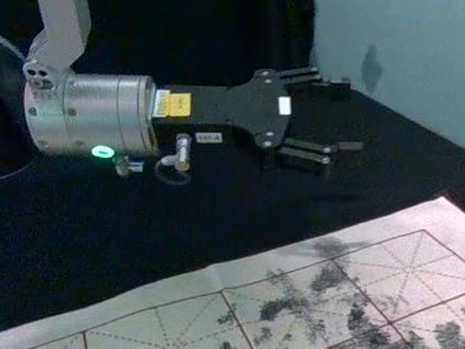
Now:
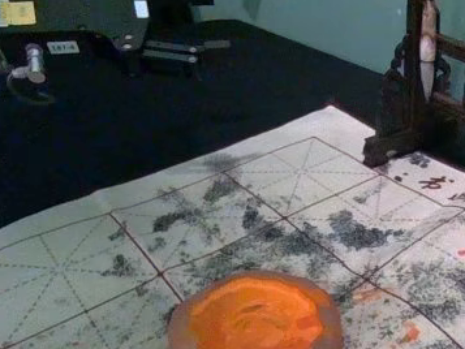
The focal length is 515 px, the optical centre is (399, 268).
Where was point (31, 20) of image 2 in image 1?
[187, 111]
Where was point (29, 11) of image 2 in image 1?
[186, 103]
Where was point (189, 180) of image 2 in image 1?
[298, 264]
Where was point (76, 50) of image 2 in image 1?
[219, 140]
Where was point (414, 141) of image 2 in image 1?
out of view
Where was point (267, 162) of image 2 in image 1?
[376, 253]
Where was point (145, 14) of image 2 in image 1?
[287, 111]
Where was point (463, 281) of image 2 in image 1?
out of view
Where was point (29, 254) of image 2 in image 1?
[143, 328]
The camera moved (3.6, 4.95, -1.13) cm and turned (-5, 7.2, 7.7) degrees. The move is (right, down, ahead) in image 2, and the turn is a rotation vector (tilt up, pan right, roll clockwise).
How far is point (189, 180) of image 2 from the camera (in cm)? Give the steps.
Same point in image 1: (298, 264)
Lens distortion: small
Corrected for the turn = (298, 264) rotated by (5, -7.2, -7.7) degrees = (226, 237)
Disparity in y = 237 - 180 = 57 px
Pixels from centre = 237 - 268 = -31 px
Depth = (focal length · move down - pixels from centre · move ahead) / disparity = (515 · 4.95 - (-31) · (-1.13)) / 57 = (2549.25 - 35.03) / 57 = 2514.22 / 57 = 44.1 cm
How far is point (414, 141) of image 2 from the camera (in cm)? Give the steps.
Same point in image 1: out of view, so can't triangulate
Depth ≈ 46.0 cm
